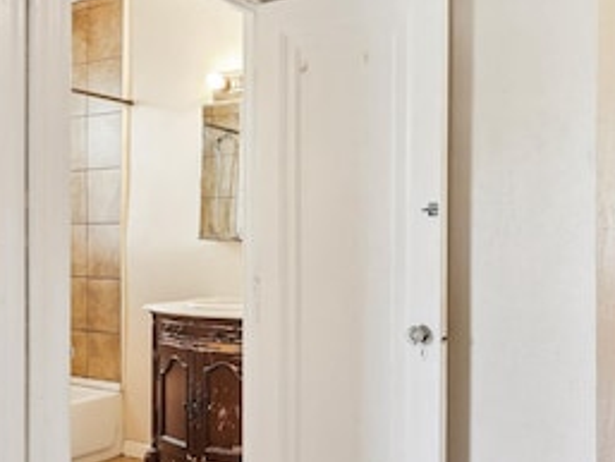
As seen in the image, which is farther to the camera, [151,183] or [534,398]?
[151,183]

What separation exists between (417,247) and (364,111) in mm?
490

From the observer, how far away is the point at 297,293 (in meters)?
2.55

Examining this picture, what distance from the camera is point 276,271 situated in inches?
103

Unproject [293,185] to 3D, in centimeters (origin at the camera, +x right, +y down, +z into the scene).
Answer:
(-4, -16, 257)

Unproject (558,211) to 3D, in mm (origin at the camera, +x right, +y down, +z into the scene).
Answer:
(758, -58, 2094)

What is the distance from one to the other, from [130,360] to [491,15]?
2867 millimetres

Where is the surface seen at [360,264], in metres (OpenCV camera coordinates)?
(0.18, 0.11, 2.38)

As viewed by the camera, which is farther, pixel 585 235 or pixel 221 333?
pixel 221 333

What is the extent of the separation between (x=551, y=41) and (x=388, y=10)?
1.72 ft

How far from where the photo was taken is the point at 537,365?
2132 mm

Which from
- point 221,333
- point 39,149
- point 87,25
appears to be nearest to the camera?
point 39,149

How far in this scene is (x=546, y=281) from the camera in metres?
2.12

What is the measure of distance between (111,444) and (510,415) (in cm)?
267

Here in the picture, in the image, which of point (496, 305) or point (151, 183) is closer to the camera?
point (496, 305)

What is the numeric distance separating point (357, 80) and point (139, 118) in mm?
2233

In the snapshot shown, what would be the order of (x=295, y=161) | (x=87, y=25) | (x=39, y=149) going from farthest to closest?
(x=87, y=25), (x=295, y=161), (x=39, y=149)

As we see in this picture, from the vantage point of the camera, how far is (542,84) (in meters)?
2.13

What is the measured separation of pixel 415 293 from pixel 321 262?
0.39 m

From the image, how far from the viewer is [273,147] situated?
103 inches

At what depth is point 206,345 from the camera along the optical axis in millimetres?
3161

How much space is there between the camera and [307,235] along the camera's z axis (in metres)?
2.53
